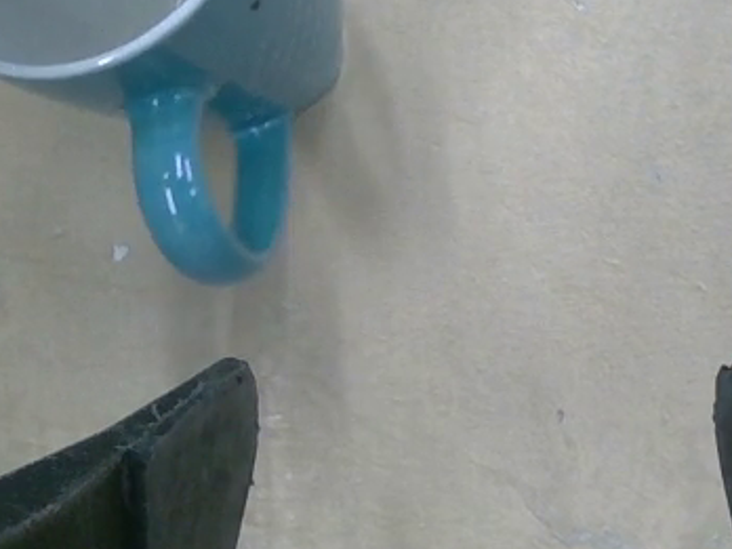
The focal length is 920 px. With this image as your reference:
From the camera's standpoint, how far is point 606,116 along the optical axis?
0.251 metres

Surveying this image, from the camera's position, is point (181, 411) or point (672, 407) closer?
point (181, 411)

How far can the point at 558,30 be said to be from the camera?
0.257 meters

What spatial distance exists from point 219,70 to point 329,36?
47 millimetres

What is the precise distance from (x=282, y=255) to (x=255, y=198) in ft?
0.221

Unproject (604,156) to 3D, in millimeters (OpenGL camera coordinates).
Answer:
(67, 33, -250)

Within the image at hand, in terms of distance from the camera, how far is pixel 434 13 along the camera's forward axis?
0.877 ft

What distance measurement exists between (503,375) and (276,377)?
0.066 m

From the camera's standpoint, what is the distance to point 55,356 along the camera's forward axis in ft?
0.944

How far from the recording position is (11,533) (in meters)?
0.084

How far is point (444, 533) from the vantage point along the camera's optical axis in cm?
25.3

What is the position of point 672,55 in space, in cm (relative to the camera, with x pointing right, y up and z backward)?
(8.6, 6.2, -24.8)

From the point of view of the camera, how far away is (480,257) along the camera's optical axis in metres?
0.257

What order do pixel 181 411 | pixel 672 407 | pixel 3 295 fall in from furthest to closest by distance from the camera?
pixel 3 295, pixel 672 407, pixel 181 411

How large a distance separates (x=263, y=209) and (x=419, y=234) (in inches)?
2.76

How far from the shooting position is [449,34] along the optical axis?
26.5 cm

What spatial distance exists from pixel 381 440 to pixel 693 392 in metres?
0.088

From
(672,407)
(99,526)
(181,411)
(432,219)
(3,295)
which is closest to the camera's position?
(99,526)

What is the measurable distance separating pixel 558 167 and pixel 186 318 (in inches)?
4.61

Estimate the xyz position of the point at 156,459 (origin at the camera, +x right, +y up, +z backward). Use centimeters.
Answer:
(-2.4, -2.1, -10.9)

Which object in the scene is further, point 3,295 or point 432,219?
point 3,295

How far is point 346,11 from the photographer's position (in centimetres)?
27.4

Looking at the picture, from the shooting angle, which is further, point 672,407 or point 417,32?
point 417,32
